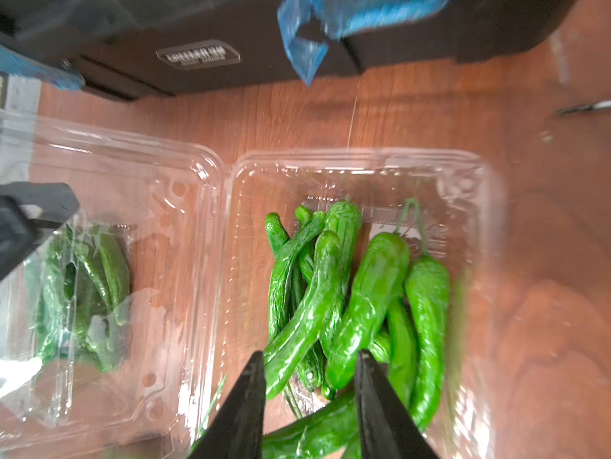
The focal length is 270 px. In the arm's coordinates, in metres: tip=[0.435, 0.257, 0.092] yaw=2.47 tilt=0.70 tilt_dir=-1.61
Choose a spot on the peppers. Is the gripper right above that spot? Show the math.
Peppers: at (357, 288)
Spot straight below the gripper: (355, 333)
Error right in the picture ≈ 0.001 m
Error up in the picture ≈ 0.020 m
Picture right, in the arm's axes = (cos(yaw), sin(yaw)) = (cos(2.47), sin(2.47)) = (-0.783, 0.622)
Picture up, in the arm's axes = (-sin(yaw), cos(yaw)) = (-0.622, -0.783)
Move = error right * picture right + error up * picture up = 0.001 * (-0.783, 0.622) + 0.020 * (-0.622, -0.783) = (-0.013, -0.015) m
New position = tip + move = (0.435, 0.257) + (-0.013, -0.015) = (0.422, 0.242) m
Length of the move = sqrt((-0.013)^2 + (-0.015)^2) = 0.01985 m
Lined up (within 0.02 m)? 0.01985 < 0.02, so yes
